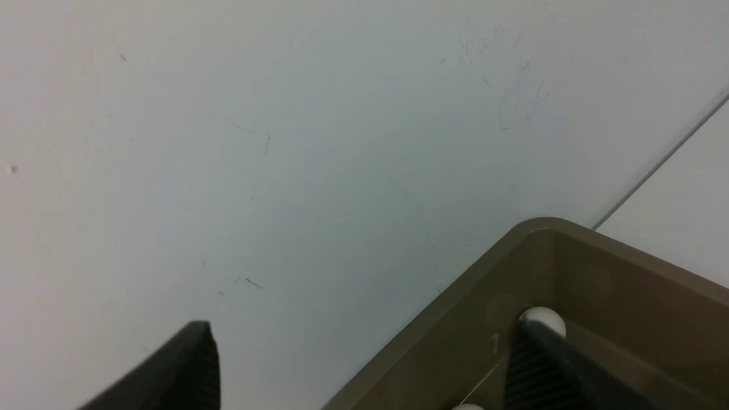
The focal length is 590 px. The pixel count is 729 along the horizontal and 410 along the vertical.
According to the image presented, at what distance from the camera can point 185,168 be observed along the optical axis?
0.28 m

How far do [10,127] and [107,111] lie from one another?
3.5 centimetres

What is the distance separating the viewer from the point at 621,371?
50.5 centimetres

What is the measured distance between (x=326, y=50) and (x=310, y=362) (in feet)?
0.69

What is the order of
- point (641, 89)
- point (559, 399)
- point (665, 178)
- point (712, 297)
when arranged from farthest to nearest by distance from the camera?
point (665, 178)
point (641, 89)
point (712, 297)
point (559, 399)

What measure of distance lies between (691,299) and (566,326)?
12.7cm

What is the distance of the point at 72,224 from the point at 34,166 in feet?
0.10

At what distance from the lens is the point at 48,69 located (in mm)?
222

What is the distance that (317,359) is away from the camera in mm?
406

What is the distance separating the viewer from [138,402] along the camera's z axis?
0.08 m

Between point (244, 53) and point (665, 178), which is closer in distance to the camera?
point (244, 53)

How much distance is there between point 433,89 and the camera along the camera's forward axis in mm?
368

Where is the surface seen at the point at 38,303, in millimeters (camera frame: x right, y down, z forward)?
(-140, 42, 253)

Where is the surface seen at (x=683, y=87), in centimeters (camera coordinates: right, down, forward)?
(33.9, -12.5, 64.6)

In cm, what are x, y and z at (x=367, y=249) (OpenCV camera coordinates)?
(0.2, 3.0, 39.2)

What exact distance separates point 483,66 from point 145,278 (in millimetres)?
247

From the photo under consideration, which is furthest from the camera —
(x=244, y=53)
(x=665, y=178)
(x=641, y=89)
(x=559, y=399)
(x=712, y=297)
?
(x=665, y=178)

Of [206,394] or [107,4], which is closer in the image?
[206,394]

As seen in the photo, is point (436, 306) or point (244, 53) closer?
point (244, 53)

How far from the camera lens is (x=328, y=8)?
0.956 feet

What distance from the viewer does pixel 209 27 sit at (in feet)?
0.83

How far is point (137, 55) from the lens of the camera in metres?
0.24

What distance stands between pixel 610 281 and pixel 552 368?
428 millimetres
